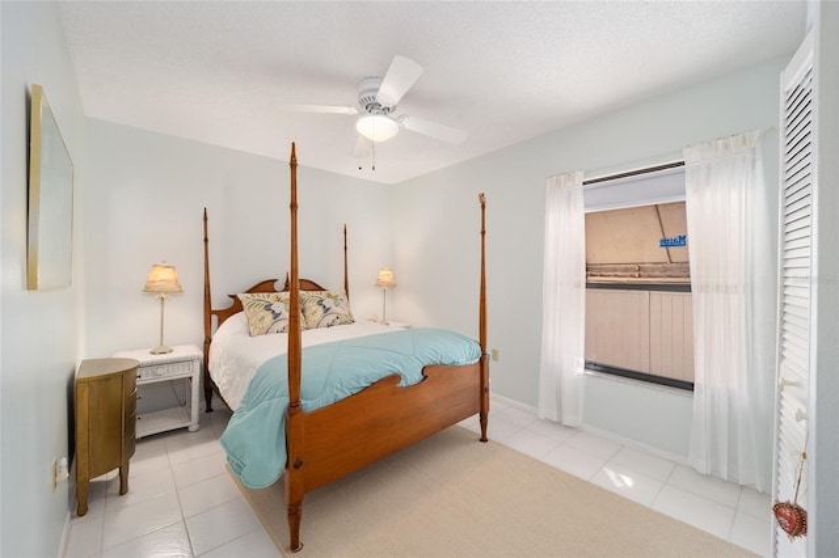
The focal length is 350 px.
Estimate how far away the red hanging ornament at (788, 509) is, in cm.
81.8
